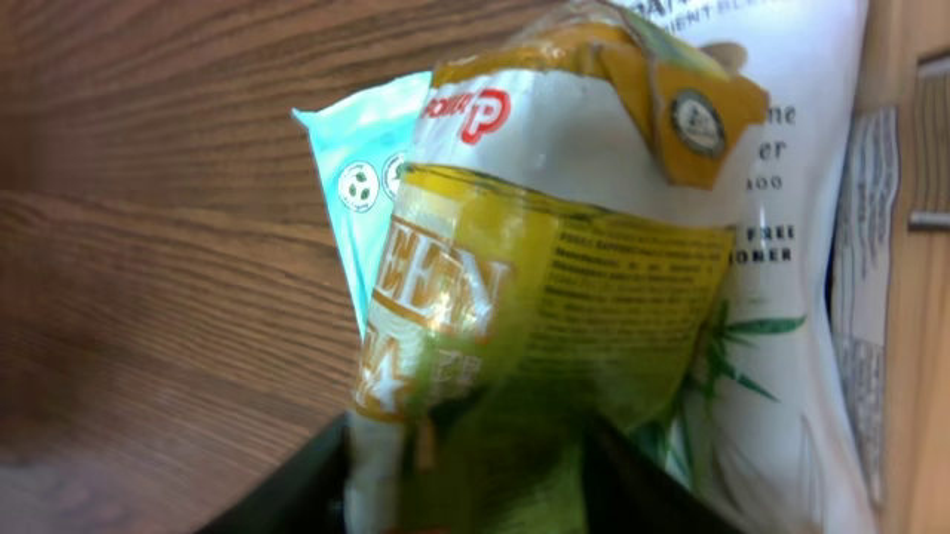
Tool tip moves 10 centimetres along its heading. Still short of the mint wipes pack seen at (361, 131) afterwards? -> no
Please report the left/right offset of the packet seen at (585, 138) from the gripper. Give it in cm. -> Roughly 2 centimetres to the right.
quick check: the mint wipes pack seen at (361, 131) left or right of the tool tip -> From what I can see, left.
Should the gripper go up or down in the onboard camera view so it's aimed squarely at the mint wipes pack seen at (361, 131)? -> Go up.
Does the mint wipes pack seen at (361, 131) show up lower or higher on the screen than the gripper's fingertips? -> In the picture, the mint wipes pack seen at (361, 131) appears higher than the gripper's fingertips.
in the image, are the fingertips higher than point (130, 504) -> Yes.
